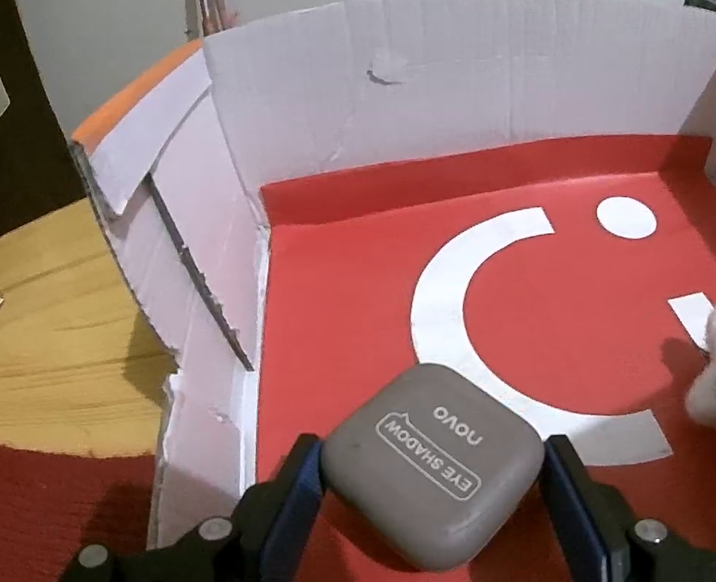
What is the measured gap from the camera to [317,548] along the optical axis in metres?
0.117

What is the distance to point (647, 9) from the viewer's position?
0.151 metres

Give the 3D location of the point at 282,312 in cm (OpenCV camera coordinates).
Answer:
(-3.2, 0.9, 18.9)

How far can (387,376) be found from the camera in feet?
0.517

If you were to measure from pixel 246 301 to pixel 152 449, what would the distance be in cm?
7.2

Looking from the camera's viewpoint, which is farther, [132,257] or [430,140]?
[430,140]

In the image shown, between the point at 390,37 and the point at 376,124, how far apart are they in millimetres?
41

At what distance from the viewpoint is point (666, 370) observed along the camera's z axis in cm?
13.3

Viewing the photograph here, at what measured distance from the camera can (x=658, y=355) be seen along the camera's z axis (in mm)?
139

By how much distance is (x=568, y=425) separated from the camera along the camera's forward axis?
0.421ft

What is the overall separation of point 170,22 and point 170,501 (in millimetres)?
1205

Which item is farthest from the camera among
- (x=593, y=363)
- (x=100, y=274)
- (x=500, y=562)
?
(x=100, y=274)

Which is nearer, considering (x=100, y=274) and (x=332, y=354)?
(x=332, y=354)

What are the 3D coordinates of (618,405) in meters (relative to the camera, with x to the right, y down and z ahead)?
(0.087, 0.038, 0.129)

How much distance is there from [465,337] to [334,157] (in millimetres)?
104

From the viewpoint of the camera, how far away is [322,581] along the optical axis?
0.361 feet

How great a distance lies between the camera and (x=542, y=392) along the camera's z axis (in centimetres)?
14.0

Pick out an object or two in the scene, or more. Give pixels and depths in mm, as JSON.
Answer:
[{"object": "cardboard box", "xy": [433, 44], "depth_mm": 172}, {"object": "grey eye shadow case", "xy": [433, 474], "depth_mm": 99}]
